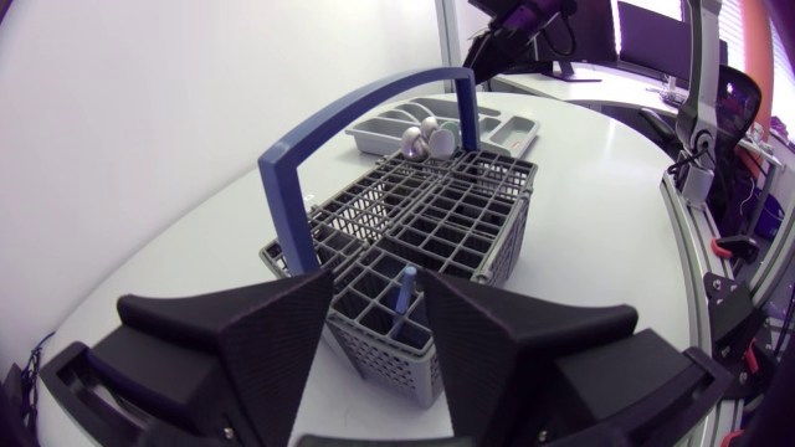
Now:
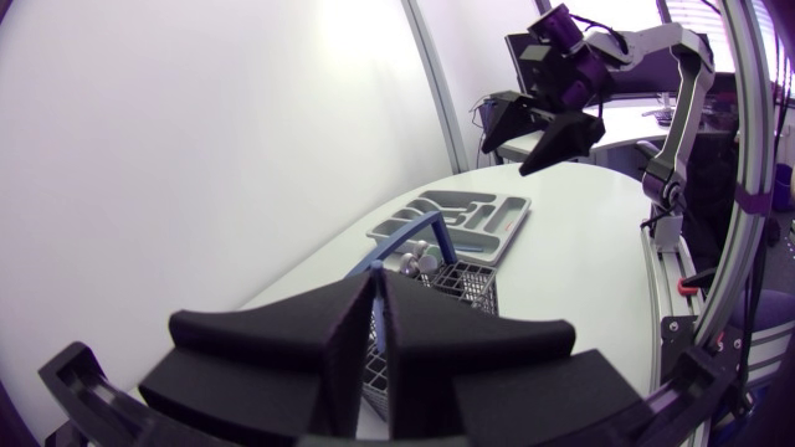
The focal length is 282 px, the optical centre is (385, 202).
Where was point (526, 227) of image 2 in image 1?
[534, 150]
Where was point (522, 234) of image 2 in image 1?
[531, 154]
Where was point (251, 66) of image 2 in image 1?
out of view
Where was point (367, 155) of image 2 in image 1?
[355, 54]
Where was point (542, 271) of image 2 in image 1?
[559, 197]
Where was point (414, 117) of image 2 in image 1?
[411, 28]
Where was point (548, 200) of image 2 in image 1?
[556, 132]
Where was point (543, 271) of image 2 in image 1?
[560, 197]
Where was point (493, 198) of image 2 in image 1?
[497, 113]
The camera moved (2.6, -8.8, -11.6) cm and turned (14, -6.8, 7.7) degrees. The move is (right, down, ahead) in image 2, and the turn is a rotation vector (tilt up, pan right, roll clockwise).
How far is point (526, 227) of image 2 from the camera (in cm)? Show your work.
In image 1: (534, 150)
Lens distortion: too large to triangulate
Depth by eye ≈ 61.4 cm
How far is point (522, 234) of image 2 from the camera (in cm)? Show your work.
In image 1: (531, 154)
Lens distortion: too large to triangulate
Depth by eye ≈ 59.9 cm
